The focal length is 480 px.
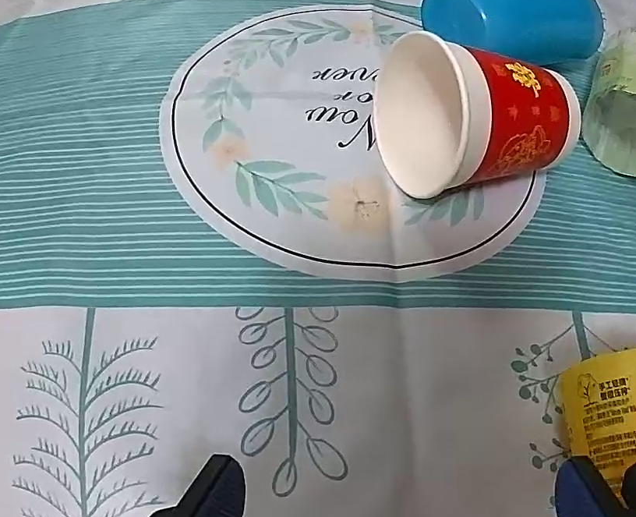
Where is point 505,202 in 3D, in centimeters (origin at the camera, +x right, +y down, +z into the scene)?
(8.9, -2.9, 21.8)

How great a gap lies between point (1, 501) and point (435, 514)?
165mm

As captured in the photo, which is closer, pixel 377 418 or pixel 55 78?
pixel 377 418

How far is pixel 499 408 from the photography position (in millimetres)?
168

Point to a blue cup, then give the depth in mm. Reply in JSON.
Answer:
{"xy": [514, 16], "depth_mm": 223}

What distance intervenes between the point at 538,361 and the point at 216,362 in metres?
0.13

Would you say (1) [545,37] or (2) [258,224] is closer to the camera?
(2) [258,224]

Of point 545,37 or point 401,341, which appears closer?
point 401,341

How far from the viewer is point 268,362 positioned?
6.72 inches

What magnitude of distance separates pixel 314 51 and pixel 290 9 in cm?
4.9

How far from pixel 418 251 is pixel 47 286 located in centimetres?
15.7

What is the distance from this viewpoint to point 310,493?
0.487 feet

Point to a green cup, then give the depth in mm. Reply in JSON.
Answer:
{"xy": [634, 109], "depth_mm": 202}

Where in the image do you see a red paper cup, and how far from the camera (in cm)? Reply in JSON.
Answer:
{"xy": [467, 122], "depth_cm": 16.1}

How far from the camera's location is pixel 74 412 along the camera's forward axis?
155mm

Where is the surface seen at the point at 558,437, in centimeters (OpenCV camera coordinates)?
(9.5, 6.9, 16.3)

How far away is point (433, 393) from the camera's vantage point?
169mm

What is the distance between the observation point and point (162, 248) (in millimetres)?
190

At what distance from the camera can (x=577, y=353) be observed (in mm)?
182

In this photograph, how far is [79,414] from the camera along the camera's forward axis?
0.15m
